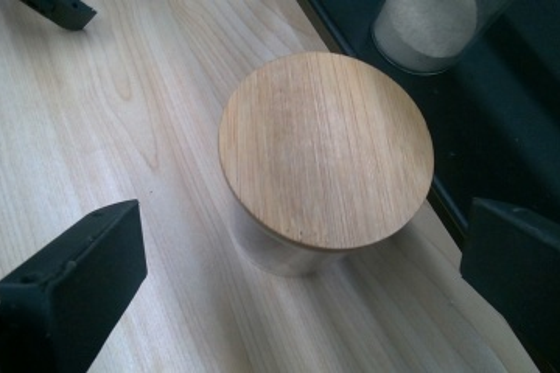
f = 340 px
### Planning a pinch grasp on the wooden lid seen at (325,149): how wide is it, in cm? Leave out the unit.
6.6

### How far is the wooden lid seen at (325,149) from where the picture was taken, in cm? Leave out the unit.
10.3

